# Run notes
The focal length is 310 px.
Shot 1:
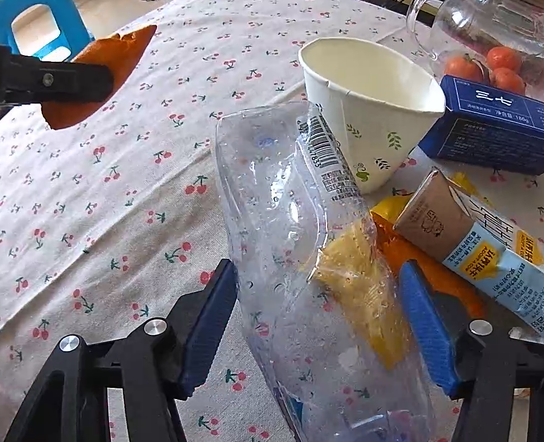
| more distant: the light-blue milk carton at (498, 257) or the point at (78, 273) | the point at (78, 273) |
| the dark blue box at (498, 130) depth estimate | 16.3cm |
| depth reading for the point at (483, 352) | 5.8cm |
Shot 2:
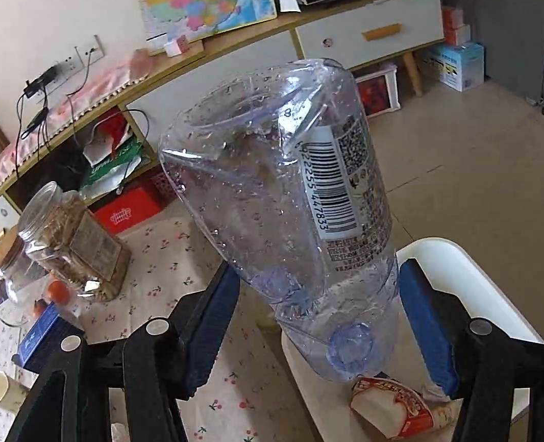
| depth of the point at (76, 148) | 93.4cm |
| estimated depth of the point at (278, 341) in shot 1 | 10.5cm |
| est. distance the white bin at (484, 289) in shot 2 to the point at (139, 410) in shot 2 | 33.0cm |
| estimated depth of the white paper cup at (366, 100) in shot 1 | 13.7cm |
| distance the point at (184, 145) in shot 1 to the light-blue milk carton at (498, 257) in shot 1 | 22.9cm |
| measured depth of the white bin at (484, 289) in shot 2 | 27.0cm |
